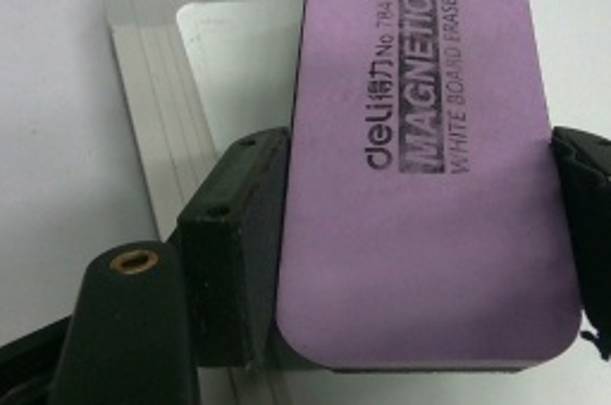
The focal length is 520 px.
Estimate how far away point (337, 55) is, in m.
0.10
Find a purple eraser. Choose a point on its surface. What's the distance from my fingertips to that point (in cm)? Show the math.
Where the fingertips would meet: at (414, 184), depth ~ 11.4 cm
Purple eraser: at (428, 279), depth ~ 7.9 cm
Forward = object depth - fingertip depth = 7.9 - 11.4 = -3.5 cm
Right of the fingertips ~ -0.1 cm
Down from the fingertips ~ 1.2 cm
Total distance = sqrt(forward**2 + right**2 + down**2) = sqrt((-3.5)**2 + (-0.1)**2 + 1.2**2) = 3.7 cm
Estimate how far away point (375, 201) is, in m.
0.09
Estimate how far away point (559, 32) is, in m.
0.20
